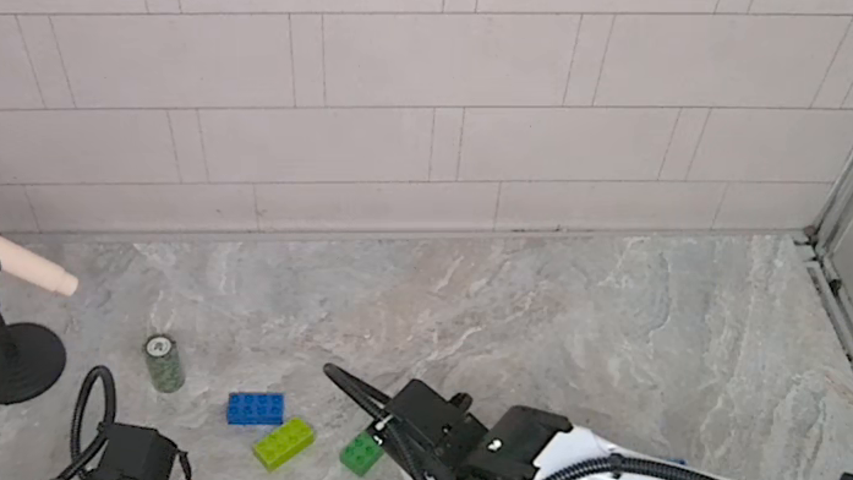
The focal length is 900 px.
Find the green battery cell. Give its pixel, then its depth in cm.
(162, 353), 101.1 cm
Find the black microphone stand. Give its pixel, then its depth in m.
(16, 364), 1.057 m
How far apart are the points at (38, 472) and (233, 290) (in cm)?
32.4
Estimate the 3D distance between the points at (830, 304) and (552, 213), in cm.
37.3
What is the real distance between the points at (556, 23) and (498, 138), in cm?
17.0
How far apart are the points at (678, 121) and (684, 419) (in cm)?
37.0
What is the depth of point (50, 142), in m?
1.123
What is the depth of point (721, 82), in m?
1.067
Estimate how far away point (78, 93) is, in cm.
108.0
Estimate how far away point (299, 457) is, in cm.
99.4
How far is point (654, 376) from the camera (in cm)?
107.0
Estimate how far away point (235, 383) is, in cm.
106.0
